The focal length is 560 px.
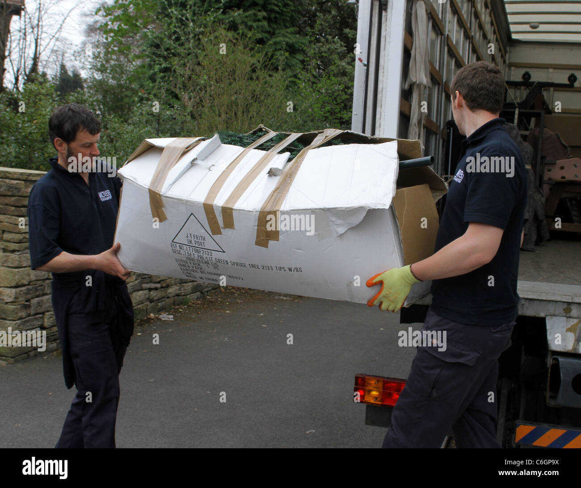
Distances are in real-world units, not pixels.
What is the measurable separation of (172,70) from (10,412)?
30.0 feet

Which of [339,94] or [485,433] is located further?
[339,94]

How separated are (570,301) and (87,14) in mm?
22877

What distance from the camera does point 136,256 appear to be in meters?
2.39

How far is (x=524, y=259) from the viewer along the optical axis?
12.3 feet

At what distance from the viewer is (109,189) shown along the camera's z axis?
2762 mm

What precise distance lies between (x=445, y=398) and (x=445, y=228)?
2.12 ft

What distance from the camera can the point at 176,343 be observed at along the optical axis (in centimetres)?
567

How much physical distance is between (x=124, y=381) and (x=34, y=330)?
992 mm

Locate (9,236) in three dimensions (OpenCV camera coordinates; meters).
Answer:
(-2.36, -0.06, 4.65)

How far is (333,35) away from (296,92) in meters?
6.67

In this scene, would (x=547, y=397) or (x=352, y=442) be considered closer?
(x=547, y=397)

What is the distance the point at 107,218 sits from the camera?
8.86ft

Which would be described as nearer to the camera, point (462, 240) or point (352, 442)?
point (462, 240)

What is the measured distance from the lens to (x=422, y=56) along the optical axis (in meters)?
3.53

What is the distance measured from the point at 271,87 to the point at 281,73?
0.83 m

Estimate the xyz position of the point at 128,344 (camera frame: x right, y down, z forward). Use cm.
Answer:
(-83, 51, 283)

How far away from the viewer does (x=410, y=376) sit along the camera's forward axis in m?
2.18

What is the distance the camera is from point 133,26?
20.8 metres

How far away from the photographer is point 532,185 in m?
4.51

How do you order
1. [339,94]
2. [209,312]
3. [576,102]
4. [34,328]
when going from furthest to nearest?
[339,94] → [576,102] → [209,312] → [34,328]

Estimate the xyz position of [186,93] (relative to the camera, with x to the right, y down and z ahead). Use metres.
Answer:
(-1.68, -2.44, 8.98)

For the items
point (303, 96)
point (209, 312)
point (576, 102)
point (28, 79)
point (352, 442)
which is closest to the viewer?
point (352, 442)
